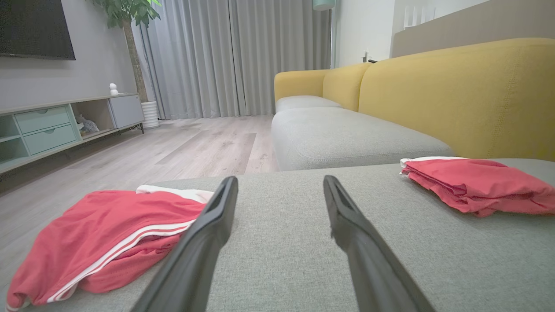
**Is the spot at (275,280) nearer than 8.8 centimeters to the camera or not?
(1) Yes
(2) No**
(2)

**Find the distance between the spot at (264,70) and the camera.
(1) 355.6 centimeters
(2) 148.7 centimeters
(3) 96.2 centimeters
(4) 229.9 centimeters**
(1)

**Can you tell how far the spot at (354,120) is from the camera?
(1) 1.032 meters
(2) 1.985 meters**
(1)

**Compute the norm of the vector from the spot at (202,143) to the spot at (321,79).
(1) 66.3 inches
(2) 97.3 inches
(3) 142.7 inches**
(1)

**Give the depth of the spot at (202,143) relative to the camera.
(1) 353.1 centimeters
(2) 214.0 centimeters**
(2)

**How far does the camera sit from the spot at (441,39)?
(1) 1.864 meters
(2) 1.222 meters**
(2)

